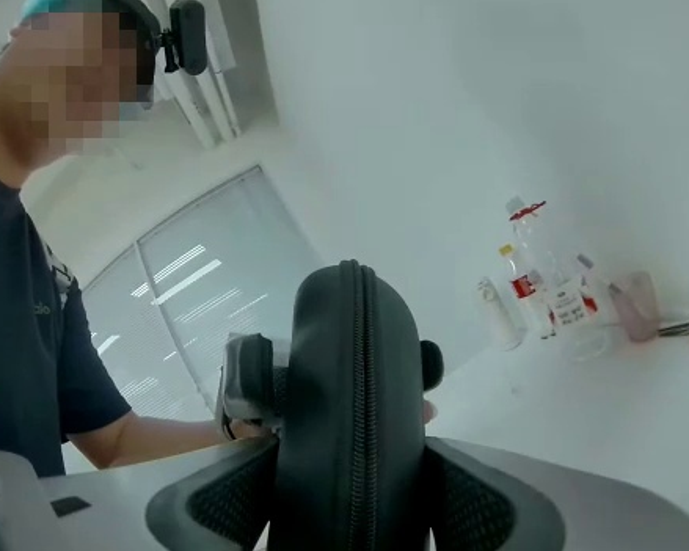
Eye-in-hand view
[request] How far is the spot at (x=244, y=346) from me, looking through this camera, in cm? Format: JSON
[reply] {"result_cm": 7.3}
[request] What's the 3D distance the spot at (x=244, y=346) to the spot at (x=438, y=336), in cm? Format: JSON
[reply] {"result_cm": 107.7}
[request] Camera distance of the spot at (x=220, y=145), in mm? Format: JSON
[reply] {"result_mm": 1709}
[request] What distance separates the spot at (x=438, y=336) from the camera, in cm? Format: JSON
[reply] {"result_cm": 101.1}
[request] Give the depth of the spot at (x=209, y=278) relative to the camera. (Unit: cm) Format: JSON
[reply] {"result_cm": 146.3}
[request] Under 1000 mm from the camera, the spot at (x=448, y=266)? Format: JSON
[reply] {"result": true}
